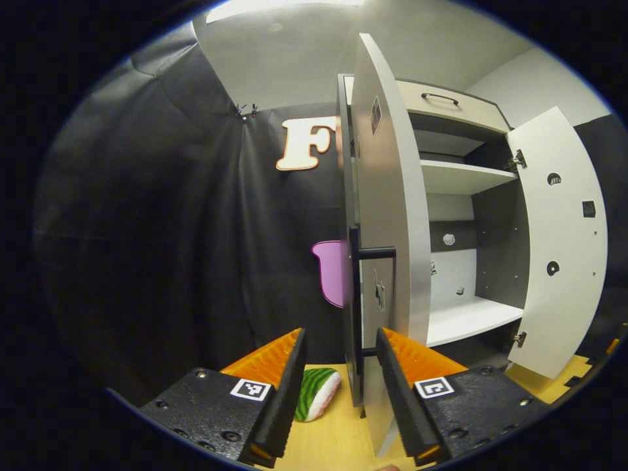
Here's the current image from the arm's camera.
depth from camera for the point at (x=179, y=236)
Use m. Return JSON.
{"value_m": 0.463}
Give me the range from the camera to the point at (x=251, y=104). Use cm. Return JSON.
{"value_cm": 85.4}
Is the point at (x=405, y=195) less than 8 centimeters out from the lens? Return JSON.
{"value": false}
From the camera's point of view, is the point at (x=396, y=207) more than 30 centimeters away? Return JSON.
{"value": false}
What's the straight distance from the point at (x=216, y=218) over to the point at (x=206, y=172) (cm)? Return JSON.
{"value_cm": 17.8}
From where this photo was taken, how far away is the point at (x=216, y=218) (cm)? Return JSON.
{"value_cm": 65.8}
